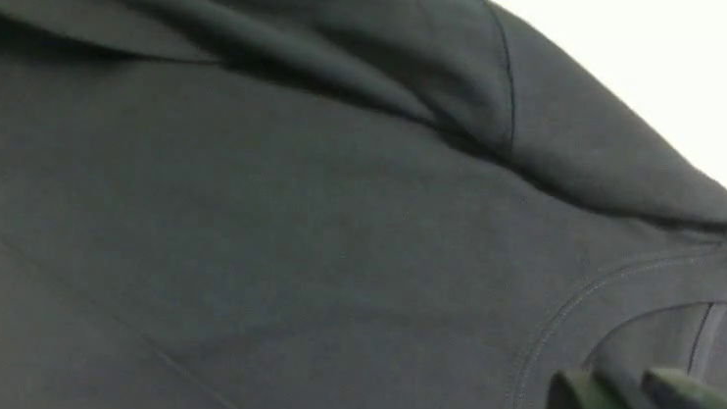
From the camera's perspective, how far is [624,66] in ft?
1.543

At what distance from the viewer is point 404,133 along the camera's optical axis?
1.360ft

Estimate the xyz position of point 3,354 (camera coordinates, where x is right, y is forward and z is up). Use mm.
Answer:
(-134, 323, -56)

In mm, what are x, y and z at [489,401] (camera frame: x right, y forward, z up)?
(52, 377, -82)

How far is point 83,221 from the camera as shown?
0.352 m

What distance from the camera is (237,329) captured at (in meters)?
0.355

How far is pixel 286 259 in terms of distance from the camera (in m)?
0.373

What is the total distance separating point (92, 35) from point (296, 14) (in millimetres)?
92

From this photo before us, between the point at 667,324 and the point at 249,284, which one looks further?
the point at 667,324

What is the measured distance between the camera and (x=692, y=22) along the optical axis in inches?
19.60

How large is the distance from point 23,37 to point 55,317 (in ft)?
0.408

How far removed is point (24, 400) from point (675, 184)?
31.7cm

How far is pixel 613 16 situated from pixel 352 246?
0.672 ft

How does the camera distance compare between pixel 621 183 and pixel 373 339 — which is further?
pixel 621 183

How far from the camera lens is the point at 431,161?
413 millimetres

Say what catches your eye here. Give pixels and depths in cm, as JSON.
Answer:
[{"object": "collar", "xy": [628, 301], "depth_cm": 41.7}]

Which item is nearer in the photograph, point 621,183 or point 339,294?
point 339,294

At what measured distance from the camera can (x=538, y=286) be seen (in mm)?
406
